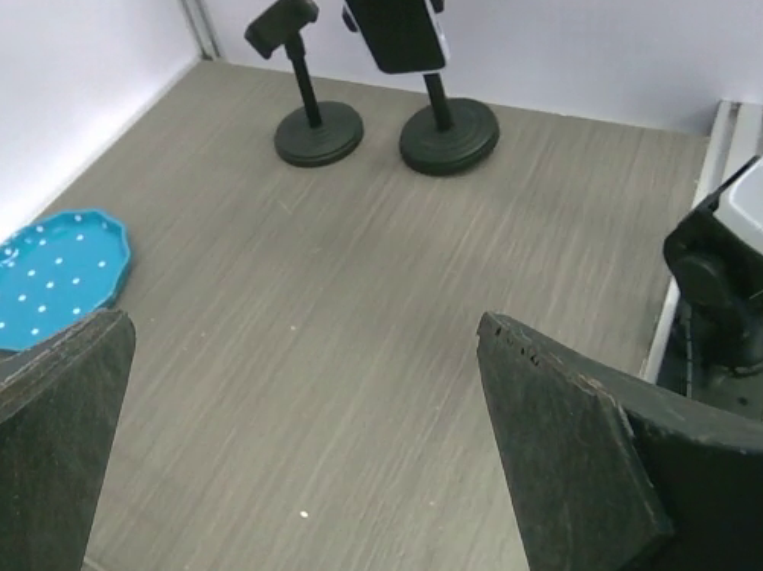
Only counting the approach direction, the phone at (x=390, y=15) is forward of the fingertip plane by 0.41 m.
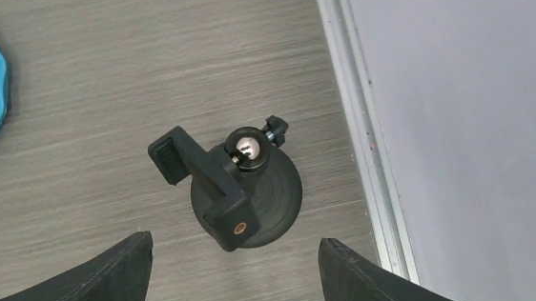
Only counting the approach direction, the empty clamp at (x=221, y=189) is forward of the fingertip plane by 0.04 m.
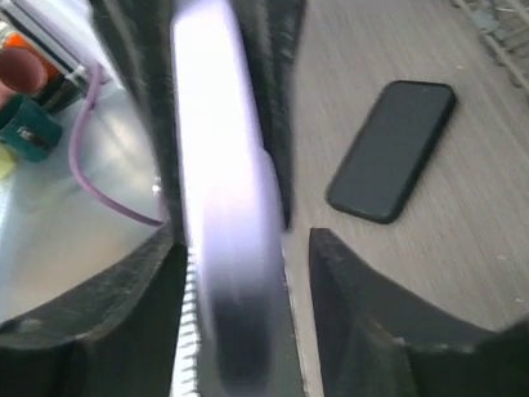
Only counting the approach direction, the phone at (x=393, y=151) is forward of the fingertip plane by 0.23 m.
